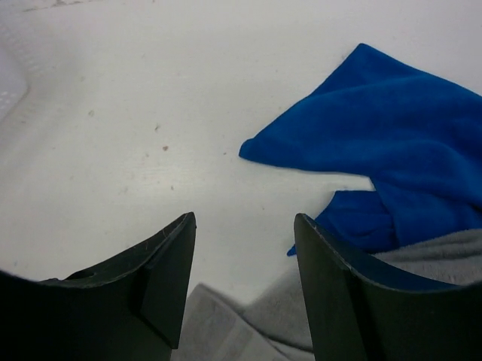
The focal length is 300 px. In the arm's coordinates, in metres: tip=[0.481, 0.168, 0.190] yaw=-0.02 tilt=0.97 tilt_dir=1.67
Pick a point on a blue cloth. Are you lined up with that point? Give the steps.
Blue cloth: at (384, 120)
Where the gripper would land if lowered vertically: (272, 214)
Gap right in the image ≈ 0.112 m
Gap up in the image ≈ 0.092 m
Image right, in the arm's axes = (cos(yaw), sin(yaw)) = (cos(-0.02), sin(-0.02)) = (1.000, -0.020)
Image up, in the arm's axes = (-sin(yaw), cos(yaw)) = (0.020, 1.000)
Move = gap right · image right + gap up · image up = 0.112 · (1.000, -0.020) + 0.092 · (0.020, 1.000) = (0.114, 0.090) m
New position = tip + move = (0.481, 0.168) + (0.114, 0.090) = (0.595, 0.258) m
Distance to move = √(0.114² + 0.090²) = 0.145 m
Lined up (within 0.02 m)? 0.145 ≥ 0.02, so no
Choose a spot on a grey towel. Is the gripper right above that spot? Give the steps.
Grey towel: at (449, 259)
Where the gripper would land if lowered vertically: (272, 214)
Gap right in the image ≈ 0.168 m
Gap up in the image ≈ -0.041 m
Image right, in the arm's axes = (cos(yaw), sin(yaw)) = (cos(-0.02), sin(-0.02)) = (1.000, -0.020)
Image up, in the arm's axes = (-sin(yaw), cos(yaw)) = (0.020, 1.000)
Move = gap right · image right + gap up · image up = 0.168 · (1.000, -0.020) + (-0.041) · (0.020, 1.000) = (0.167, -0.044) m
New position = tip + move = (0.481, 0.168) + (0.167, -0.044) = (0.648, 0.124) m
Distance to move = √(0.167² + (-0.044)²) = 0.173 m
Lined up (within 0.02 m)? 0.173 ≥ 0.02, so no
